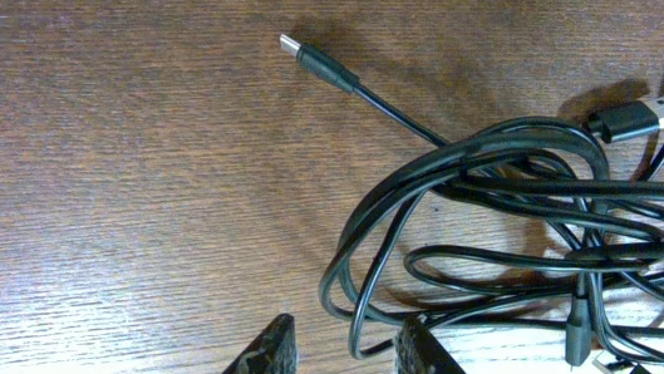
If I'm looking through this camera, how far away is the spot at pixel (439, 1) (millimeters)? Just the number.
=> 138
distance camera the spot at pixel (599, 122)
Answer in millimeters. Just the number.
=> 145
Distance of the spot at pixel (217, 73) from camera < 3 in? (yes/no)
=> no
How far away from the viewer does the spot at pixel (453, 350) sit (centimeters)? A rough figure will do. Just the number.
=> 18
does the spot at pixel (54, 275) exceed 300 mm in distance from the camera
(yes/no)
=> no
